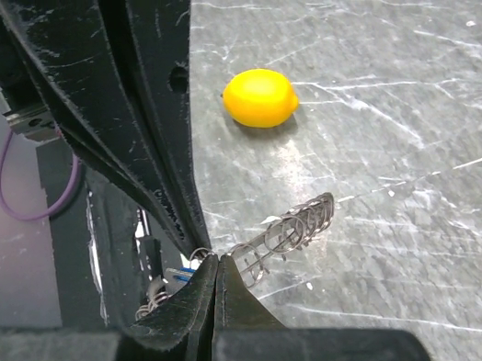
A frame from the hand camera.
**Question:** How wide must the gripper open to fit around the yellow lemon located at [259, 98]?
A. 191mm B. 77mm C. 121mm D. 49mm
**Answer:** B

